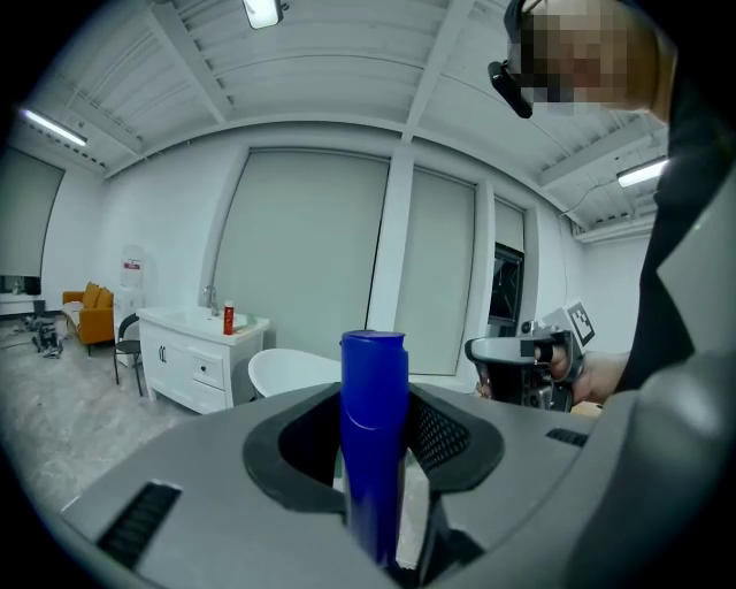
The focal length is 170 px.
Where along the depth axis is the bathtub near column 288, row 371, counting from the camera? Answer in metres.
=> 1.127 metres
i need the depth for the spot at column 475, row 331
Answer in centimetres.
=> 150.7 centimetres
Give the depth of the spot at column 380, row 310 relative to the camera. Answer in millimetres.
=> 1422 millimetres
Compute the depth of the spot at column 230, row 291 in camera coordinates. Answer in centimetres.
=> 140.4 centimetres
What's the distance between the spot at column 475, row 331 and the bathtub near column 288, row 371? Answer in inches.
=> 65.2 inches
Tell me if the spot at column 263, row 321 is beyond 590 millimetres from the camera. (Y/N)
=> Y
